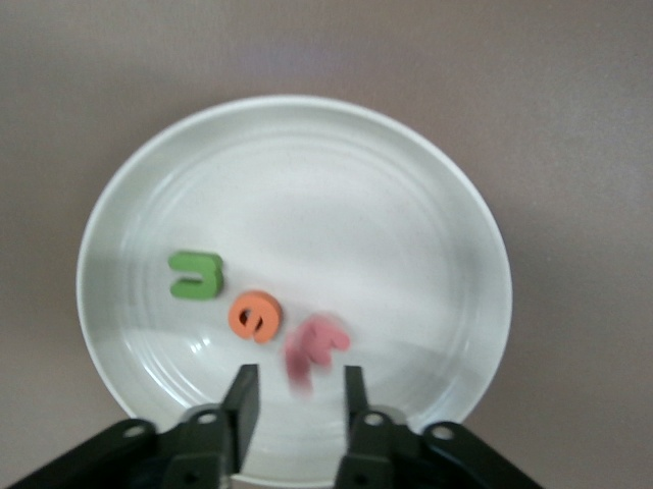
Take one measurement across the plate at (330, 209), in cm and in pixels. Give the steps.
True size ≈ 19.4 cm
Edges: (103, 379), (476, 192)
Apparent size = √((476 - 103)² + (379 - 192)²) = 417 px
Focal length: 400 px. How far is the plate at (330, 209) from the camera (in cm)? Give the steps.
Distance from the camera = focal length × true size / apparent size = 400 × 19.4 / 417 = 18.6 cm
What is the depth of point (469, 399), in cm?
19.7
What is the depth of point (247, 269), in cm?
19.6
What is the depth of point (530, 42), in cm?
16.9
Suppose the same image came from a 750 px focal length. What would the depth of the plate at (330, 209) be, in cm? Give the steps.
Distance from the camera = focal length × true size / apparent size = 750 × 19.4 / 417 = 34.9 cm
